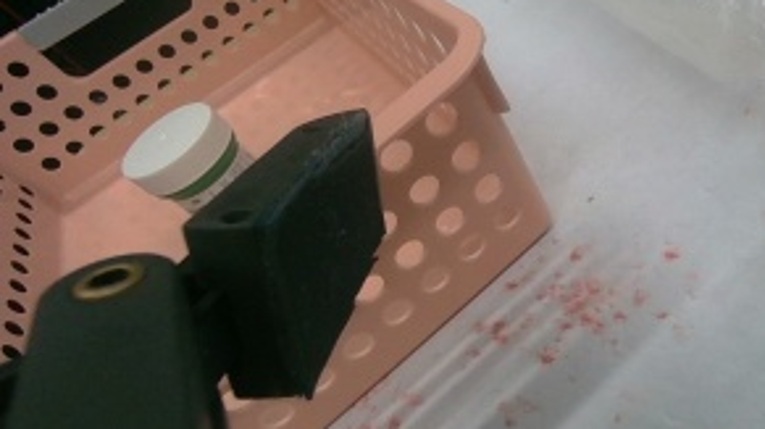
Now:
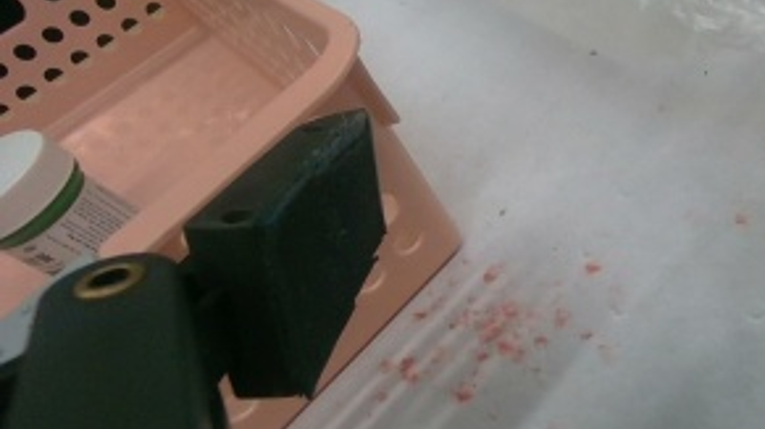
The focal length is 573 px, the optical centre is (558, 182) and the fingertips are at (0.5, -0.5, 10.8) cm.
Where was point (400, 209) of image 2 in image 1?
[503, 189]
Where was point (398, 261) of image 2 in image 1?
[496, 235]
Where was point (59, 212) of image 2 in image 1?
[220, 172]
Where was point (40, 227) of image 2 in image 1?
[205, 184]
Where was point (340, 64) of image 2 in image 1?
[467, 60]
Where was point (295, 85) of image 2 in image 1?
[428, 76]
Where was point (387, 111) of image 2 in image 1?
[499, 101]
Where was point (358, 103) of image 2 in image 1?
[477, 93]
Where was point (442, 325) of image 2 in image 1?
[531, 295]
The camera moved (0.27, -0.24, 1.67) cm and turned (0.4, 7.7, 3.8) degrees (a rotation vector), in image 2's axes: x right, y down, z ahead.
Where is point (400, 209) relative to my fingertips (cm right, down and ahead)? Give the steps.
Match in image 1: (503, 189)
Lens distortion: small
Corrected for the turn = (503, 189) rotated by (-0.4, -7.7, -3.8) degrees = (425, 200)
Parallax in x = 425 - 400 = 25 px
Pixels from centre = 425 - 558 = -133 px
Depth = (focal length * move right - pixels from centre * move ahead) / parallax = (573 * 0.27 - (-133) * 1.67) / 25 = (154.71 - (-222.11)) / 25 = 376.82 / 25 = 15.1 cm
Right of the camera = (x - centre x) * depth / focal length = (400 - 558) * 15.1 / 573 = -4.2 cm
Down from the camera = (y - centre y) * depth / focal length = (209 - 182) * 15.1 / 573 = 0.7 cm
From the fingertips = (right, down, depth) - fingertips = (-4.2, 0.7, 15.1) - (0.5, -0.5, 10.8) = (-4.7, 1.2, 4.3) cm
If I closed now, would that point be between the fingertips? no
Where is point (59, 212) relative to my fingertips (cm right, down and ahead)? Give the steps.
Match in image 1: (220, 172)
Lens distortion: small
Corrected for the turn = (220, 172) rotated by (-0.4, -7.7, -3.8) degrees = (107, 203)
Parallax in x = 107 - 59 = 48 px
Pixels from centre = 107 - 558 = -451 px
Depth = (focal length * move right - pixels from centre * move ahead) / parallax = (573 * 0.27 - (-451) * 1.67) / 48 = (154.71 - (-753.17)) / 48 = 907.88 / 48 = 18.9 cm
Right of the camera = (x - centre x) * depth / focal length = (59 - 558) * 18.9 / 573 = -16.5 cm
Down from the camera = (y - centre y) * depth / focal length = (212 - 182) * 18.9 / 573 = 1.0 cm
From the fingertips = (right, down, depth) - fingertips = (-16.5, 1.0, 18.9) - (0.5, -0.5, 10.8) = (-17.0, 1.5, 8.1) cm
If I closed now, would that point be between the fingertips? no
